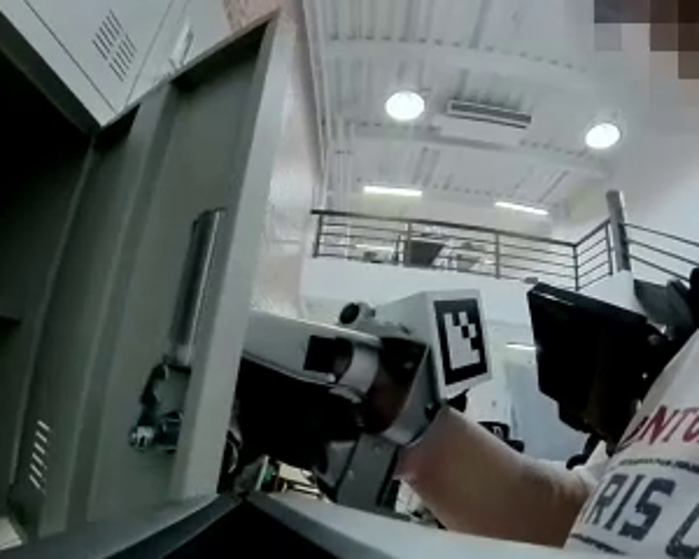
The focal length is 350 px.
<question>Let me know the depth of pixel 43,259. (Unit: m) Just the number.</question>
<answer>0.263</answer>
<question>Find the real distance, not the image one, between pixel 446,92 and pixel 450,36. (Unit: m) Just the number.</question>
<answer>0.852</answer>
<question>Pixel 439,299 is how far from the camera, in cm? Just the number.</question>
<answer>22.1</answer>
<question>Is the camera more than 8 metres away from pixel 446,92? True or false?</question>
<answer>False.</answer>
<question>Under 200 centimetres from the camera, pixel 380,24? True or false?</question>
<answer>False.</answer>
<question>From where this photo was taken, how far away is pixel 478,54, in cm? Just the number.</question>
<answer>447.4</answer>
